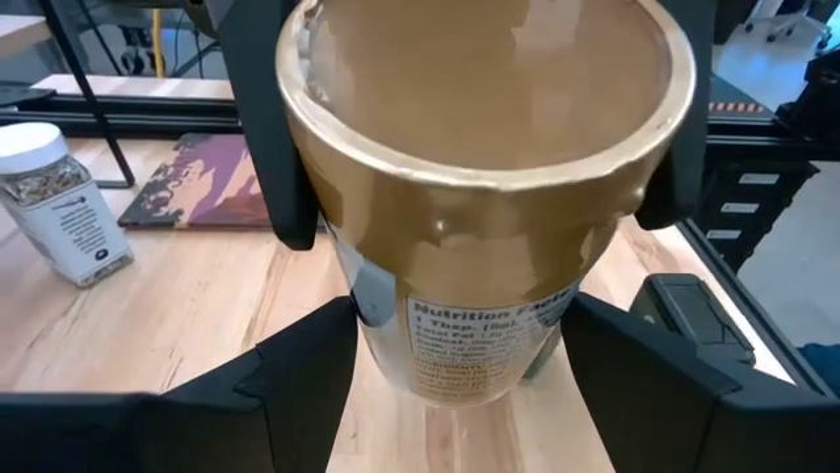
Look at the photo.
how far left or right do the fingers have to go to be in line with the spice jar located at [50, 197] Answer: Left 24.4 cm.
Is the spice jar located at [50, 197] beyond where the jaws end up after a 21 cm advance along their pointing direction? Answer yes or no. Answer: No.
